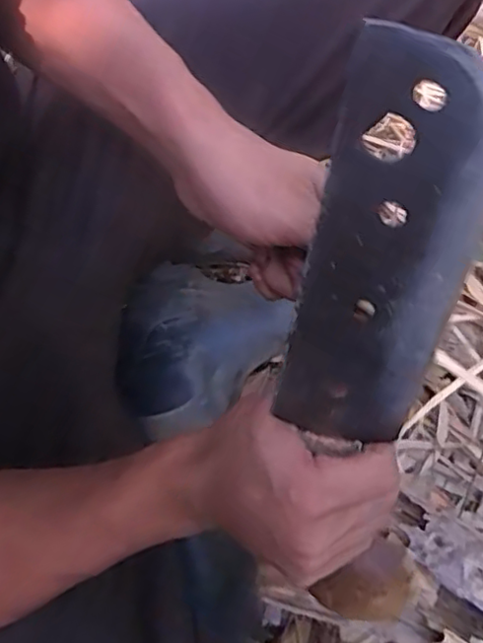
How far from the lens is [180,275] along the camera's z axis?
63.2 cm

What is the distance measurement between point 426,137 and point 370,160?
0.077ft

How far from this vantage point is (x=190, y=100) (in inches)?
12.08

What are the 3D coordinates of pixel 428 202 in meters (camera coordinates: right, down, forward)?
(0.077, -0.049, 0.249)

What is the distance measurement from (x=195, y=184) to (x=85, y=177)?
17.0 centimetres

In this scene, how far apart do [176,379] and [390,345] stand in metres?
0.29

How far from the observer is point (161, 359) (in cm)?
56.8

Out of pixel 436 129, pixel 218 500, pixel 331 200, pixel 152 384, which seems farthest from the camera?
pixel 152 384

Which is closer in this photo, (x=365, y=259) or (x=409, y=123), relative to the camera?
(x=409, y=123)

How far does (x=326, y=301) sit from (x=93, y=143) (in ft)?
0.81

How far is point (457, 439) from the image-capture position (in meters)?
0.69

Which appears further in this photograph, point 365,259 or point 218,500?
point 218,500

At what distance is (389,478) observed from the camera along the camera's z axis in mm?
338

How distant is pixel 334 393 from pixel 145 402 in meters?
0.25

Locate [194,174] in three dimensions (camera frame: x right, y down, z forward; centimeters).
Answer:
(-2.3, -7.4, 30.2)

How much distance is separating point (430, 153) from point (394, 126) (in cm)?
1.8

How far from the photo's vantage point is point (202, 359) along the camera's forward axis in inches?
22.68

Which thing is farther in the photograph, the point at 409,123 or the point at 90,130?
the point at 90,130

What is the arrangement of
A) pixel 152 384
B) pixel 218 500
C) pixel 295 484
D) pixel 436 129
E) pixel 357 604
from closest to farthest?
pixel 436 129
pixel 295 484
pixel 218 500
pixel 357 604
pixel 152 384

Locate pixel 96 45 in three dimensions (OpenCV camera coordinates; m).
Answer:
(-0.081, -0.153, 0.325)

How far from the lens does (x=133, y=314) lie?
590 mm

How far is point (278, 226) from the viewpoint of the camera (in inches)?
11.45

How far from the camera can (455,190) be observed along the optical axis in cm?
24.4
